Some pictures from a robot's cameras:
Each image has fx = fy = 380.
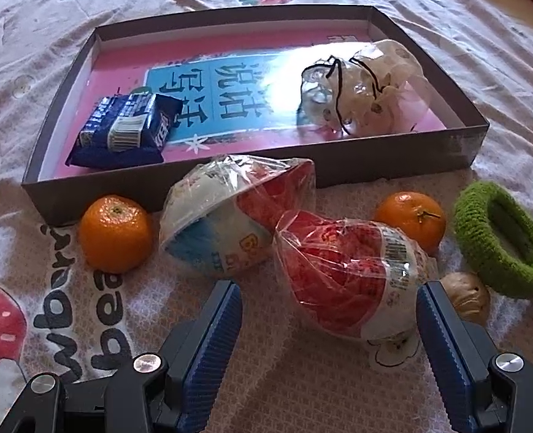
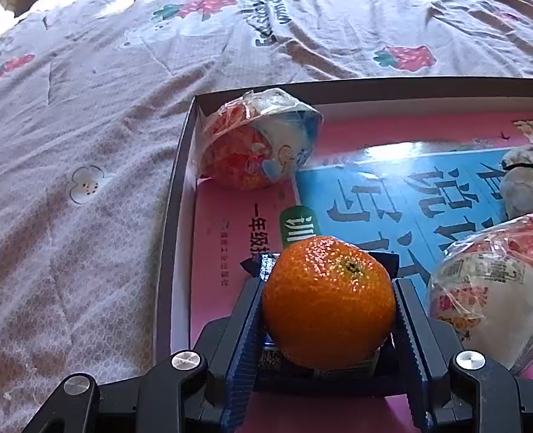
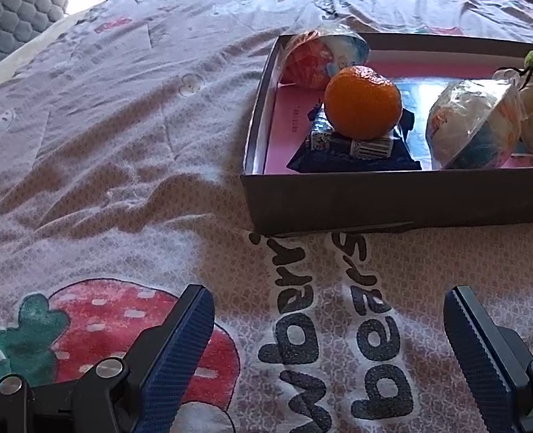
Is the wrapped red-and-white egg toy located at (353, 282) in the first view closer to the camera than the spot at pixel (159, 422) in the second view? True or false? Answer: false
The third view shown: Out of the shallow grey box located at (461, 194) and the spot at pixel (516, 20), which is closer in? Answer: the shallow grey box located at (461, 194)
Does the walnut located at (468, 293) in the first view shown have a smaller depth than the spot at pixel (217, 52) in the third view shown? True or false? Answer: true
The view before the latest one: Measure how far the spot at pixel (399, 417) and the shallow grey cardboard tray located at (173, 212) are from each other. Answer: approximately 133 millimetres
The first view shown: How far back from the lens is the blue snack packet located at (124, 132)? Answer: approximately 220 millimetres
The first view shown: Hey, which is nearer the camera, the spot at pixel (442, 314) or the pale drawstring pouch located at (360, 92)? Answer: the spot at pixel (442, 314)
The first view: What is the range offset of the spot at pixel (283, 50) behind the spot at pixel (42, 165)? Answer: approximately 120 millimetres
